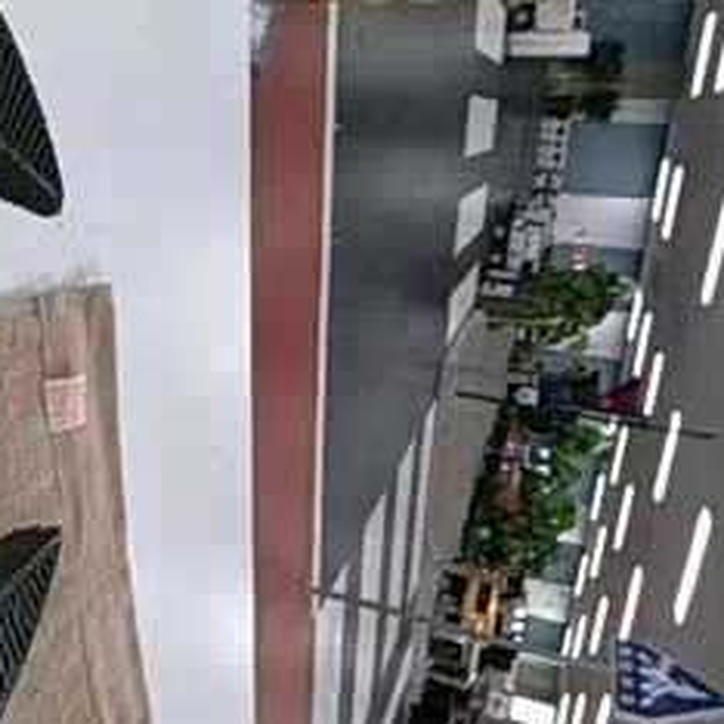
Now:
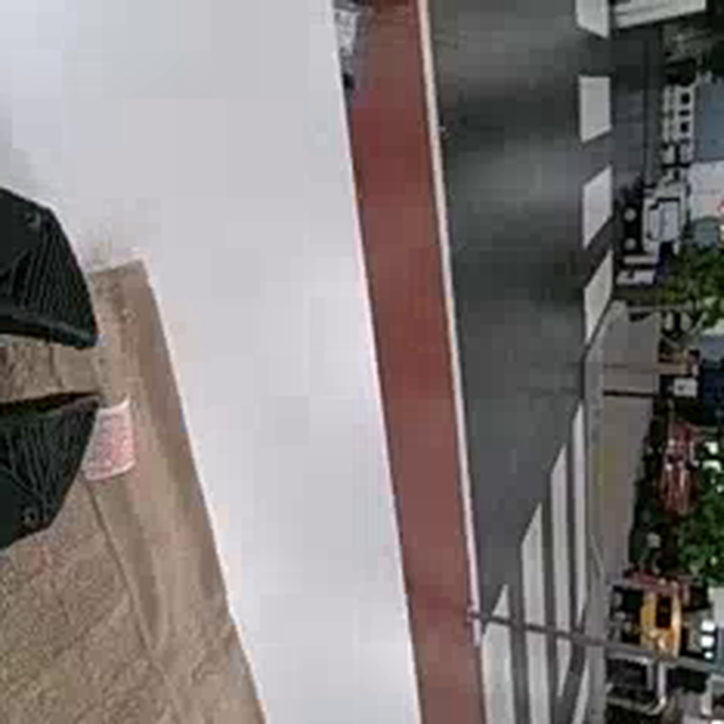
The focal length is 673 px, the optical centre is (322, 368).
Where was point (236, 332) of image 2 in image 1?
[159, 325]
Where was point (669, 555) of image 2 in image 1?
[495, 547]
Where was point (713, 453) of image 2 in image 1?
[544, 458]
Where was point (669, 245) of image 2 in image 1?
[529, 265]
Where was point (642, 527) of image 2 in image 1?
[475, 520]
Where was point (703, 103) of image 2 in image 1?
[575, 139]
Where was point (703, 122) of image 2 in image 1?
[573, 156]
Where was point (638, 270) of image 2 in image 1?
[499, 284]
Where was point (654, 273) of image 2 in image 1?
[512, 288]
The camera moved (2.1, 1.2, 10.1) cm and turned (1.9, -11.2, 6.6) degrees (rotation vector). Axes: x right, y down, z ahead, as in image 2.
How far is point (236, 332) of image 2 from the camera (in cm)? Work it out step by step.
Match in image 1: (159, 325)
Lens distortion: small
With the camera's turn undone = (159, 325) rotated by (-1.9, 11.2, -6.6) degrees = (291, 359)
Parallax in x = 291 - 236 = 55 px
Pixels from centre = 291 - 322 = -31 px
Depth = (focal length · move right - pixels from centre · move ahead) / parallax = (673 · 2.1 - (-31) · 10.1) / 55 = (1413.3 - (-313.1)) / 55 = 1726.4 / 55 = 31.4 cm
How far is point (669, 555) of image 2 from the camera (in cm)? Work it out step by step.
Match in image 1: (495, 547)
Lens distortion: small
With the camera's turn undone = (495, 547) rotated by (-1.9, 11.2, -6.6) degrees = (670, 555)
Parallax in x = 670 - 669 = 1 px, too small to triangulate
Estimated depth ≈ 940.5 cm
